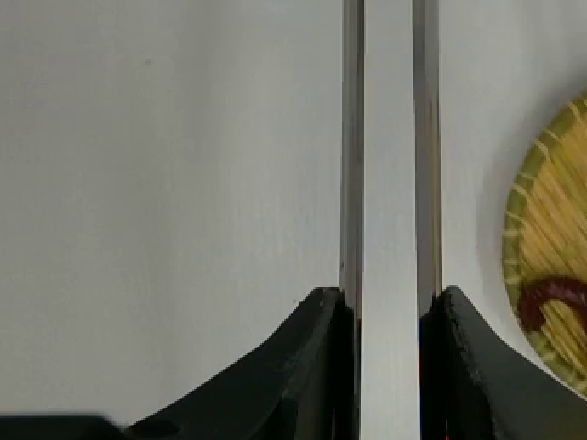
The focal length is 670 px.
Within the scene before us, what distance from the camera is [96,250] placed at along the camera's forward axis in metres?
0.355

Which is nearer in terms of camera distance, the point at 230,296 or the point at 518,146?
the point at 518,146

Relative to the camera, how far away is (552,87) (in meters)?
0.316

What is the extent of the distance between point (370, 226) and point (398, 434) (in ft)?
0.364

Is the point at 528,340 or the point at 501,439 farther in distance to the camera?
the point at 528,340

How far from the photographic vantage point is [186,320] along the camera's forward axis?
353mm

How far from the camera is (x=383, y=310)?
13.34 inches

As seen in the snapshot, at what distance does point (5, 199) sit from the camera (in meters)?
0.358

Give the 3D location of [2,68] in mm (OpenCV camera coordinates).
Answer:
(-143, -75, 351)

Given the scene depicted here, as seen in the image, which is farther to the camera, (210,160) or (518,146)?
(210,160)

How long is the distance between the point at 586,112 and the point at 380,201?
108mm

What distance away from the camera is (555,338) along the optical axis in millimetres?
311

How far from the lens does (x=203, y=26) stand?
0.335 m

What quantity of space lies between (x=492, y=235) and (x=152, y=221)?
6.80 inches

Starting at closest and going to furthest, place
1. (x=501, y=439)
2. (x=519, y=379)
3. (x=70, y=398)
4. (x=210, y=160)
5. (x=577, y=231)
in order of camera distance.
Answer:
(x=501, y=439), (x=519, y=379), (x=577, y=231), (x=210, y=160), (x=70, y=398)

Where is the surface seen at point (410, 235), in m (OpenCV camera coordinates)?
(0.060, 0.008, 0.333)

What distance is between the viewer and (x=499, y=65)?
318 mm

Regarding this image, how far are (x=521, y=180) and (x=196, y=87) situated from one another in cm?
16.6

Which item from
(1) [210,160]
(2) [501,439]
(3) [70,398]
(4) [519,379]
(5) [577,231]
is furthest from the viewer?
(3) [70,398]

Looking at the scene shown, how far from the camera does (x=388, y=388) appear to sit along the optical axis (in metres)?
0.343

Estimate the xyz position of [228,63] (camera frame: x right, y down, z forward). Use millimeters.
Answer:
(-31, -77, 336)

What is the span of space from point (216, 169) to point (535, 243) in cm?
16.2

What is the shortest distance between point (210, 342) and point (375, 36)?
17.7 cm
